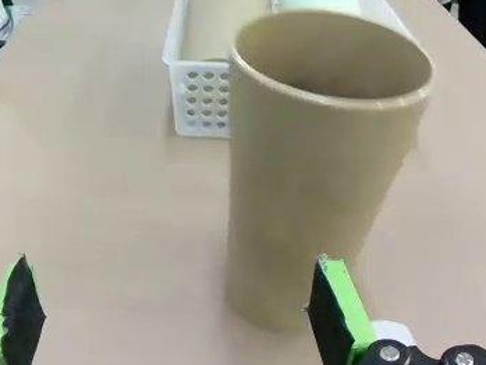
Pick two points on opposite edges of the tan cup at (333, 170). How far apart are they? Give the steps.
Actual size ≈ 6.9 cm
Opposite edges: (231, 169), (395, 172)
Size in pixels = √((395 − 231)² + (172 − 169)²) = 164 px
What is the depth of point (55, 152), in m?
0.391
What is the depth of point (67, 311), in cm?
27.1
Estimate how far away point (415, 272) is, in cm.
28.9
